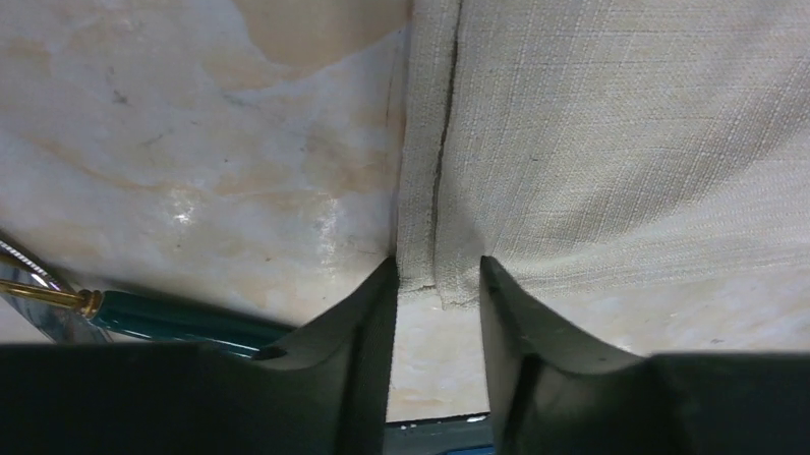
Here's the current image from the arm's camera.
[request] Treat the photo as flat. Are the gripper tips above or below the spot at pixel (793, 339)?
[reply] above
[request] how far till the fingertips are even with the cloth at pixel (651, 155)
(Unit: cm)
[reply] roughly 1.5 centimeters
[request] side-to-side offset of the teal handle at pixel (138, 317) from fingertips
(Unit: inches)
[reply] 3.6 inches to the left
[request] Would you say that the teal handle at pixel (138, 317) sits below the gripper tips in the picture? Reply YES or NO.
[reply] YES
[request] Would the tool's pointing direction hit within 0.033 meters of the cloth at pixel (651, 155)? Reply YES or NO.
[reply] NO
